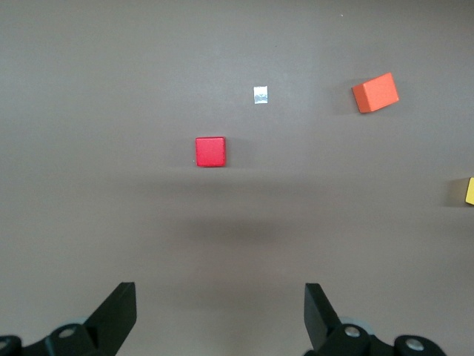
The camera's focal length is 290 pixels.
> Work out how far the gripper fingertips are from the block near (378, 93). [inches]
17.4
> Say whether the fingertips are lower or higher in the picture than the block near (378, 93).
lower
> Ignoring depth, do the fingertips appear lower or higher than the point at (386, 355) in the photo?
higher
